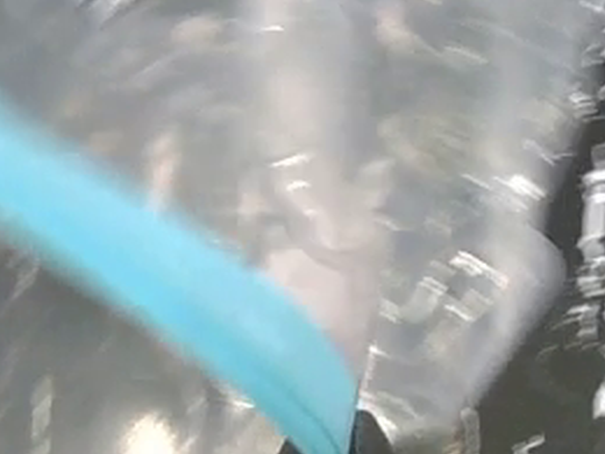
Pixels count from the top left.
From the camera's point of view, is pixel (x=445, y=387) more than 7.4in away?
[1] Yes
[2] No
1
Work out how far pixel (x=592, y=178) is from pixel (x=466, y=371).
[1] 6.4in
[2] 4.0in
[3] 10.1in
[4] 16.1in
2
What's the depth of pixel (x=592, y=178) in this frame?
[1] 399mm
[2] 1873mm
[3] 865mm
1
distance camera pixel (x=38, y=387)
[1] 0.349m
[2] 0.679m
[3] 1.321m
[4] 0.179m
1
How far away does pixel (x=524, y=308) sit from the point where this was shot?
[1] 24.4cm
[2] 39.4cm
2
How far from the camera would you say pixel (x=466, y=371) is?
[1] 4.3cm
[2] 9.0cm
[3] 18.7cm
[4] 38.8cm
4
